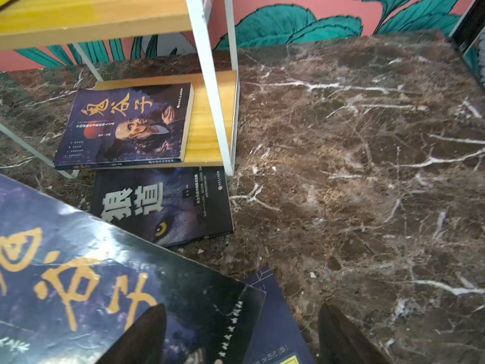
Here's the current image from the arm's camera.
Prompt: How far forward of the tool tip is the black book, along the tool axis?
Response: 217 millimeters

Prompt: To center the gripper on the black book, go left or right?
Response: Left

